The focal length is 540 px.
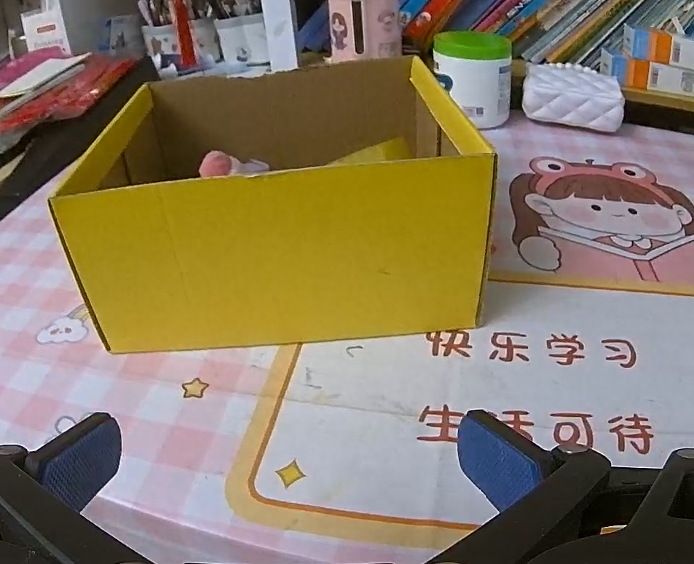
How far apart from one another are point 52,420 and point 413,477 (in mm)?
213

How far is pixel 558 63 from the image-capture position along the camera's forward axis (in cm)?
67.0

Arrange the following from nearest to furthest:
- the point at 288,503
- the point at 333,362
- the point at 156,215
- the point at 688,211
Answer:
1. the point at 288,503
2. the point at 156,215
3. the point at 333,362
4. the point at 688,211

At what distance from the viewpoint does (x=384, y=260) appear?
0.30 m

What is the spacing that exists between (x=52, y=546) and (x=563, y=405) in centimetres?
27.9

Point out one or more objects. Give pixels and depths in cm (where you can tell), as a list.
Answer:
- pink toy (220, 163)
- yellow box (289, 249): 29.0 cm

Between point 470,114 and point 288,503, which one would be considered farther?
point 470,114

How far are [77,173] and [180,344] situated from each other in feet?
0.41

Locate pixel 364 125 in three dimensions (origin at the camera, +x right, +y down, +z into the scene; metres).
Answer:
(0.017, -0.138, 0.467)

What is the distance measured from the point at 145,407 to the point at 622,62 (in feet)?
2.25

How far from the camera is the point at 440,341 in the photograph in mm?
332

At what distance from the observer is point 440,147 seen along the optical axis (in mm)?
375

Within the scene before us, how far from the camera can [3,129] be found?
57.5 centimetres

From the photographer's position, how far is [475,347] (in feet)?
1.07

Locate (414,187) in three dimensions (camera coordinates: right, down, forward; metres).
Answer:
(0.035, -0.048, 0.273)

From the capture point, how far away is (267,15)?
0.65 metres

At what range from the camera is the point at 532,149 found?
0.55m
